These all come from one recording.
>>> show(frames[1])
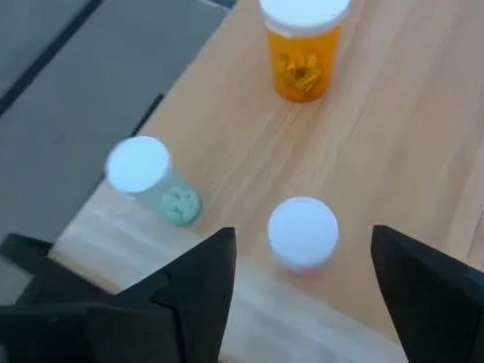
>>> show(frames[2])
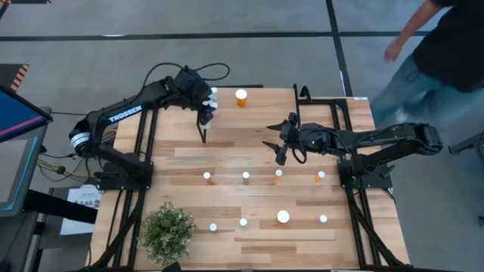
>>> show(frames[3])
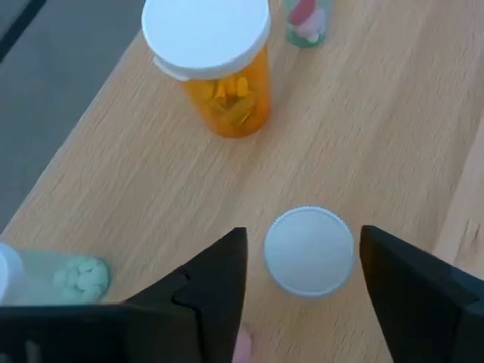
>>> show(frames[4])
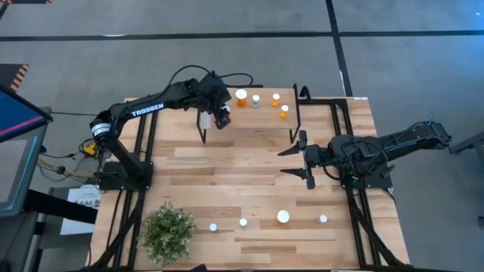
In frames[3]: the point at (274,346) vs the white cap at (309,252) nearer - the white cap at (309,252)
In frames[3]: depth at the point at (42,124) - 1338 mm
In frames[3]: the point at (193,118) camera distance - 175 mm
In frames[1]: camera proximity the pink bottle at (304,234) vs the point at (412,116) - the pink bottle at (304,234)
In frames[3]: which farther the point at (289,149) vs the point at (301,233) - the point at (289,149)
